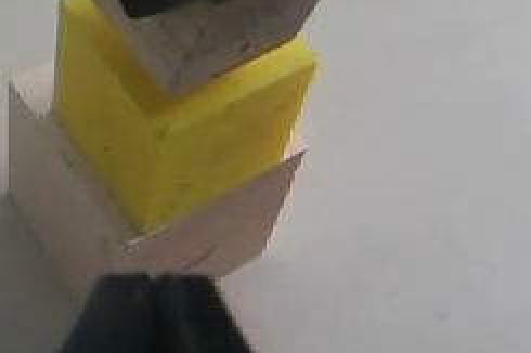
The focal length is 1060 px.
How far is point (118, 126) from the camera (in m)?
0.331
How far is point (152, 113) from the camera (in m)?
0.312
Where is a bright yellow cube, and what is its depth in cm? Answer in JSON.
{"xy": [167, 152], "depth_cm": 31.9}
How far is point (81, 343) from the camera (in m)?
0.098
